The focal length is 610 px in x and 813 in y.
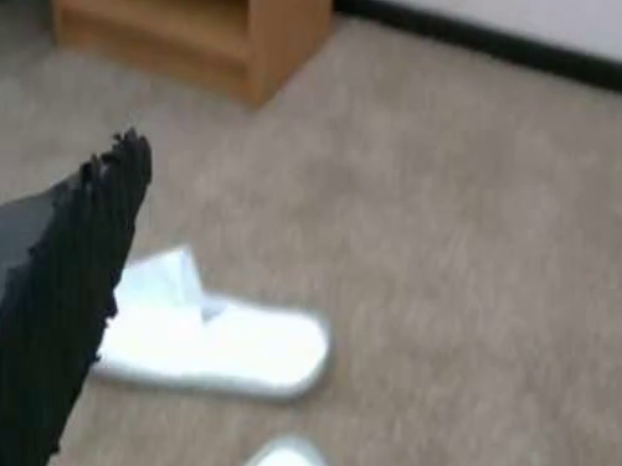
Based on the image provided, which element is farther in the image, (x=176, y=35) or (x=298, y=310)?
(x=176, y=35)

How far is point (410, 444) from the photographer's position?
1.815 feet

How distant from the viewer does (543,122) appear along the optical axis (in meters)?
0.976

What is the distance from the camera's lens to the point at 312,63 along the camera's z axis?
1.086 meters

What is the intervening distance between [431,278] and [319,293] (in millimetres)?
133

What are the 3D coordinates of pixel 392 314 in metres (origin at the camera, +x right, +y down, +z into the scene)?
(0.091, 0.066, 0.665)

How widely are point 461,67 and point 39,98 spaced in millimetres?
725

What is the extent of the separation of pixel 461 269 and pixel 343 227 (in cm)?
15.1

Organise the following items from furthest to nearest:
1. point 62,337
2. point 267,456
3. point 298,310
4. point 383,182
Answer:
point 383,182
point 298,310
point 267,456
point 62,337

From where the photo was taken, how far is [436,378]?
60.5 centimetres

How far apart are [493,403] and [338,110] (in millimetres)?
488

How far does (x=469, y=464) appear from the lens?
0.540m

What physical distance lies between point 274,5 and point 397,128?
0.244 metres

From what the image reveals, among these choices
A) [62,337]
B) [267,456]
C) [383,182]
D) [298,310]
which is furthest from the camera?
[383,182]

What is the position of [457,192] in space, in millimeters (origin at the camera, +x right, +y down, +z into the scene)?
(205, -43, 831)

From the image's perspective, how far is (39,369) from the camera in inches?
3.27

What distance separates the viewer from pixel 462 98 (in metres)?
1.023

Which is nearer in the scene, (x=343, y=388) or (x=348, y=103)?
(x=343, y=388)

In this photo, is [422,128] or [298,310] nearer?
[298,310]

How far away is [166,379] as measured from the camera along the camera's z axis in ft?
1.897

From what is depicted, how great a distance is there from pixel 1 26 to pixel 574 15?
1.050m

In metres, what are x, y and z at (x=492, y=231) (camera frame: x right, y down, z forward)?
(0.236, -0.002, 0.773)

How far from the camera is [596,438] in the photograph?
56.0 cm
